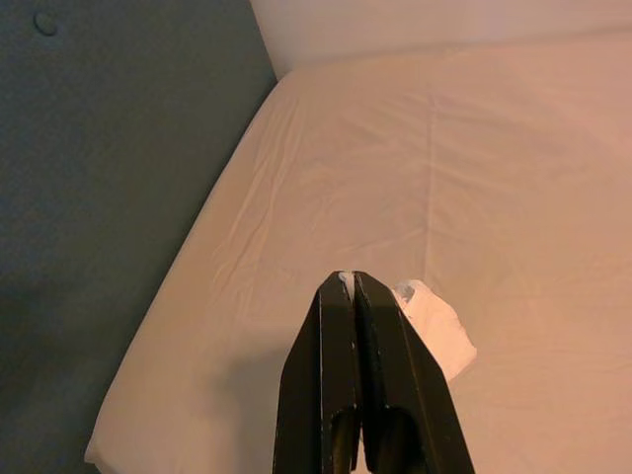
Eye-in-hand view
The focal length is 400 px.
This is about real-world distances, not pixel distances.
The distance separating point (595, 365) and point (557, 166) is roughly 26.7 centimeters.
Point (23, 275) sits 42.2 centimeters from the camera.
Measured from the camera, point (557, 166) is 51.4 centimeters away.
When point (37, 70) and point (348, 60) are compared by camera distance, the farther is point (348, 60).
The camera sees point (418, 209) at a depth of 53.6 centimeters.
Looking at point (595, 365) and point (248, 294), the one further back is point (248, 294).
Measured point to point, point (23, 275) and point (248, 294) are 24.7 centimeters apart.
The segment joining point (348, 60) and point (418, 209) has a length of 47.4 centimeters.
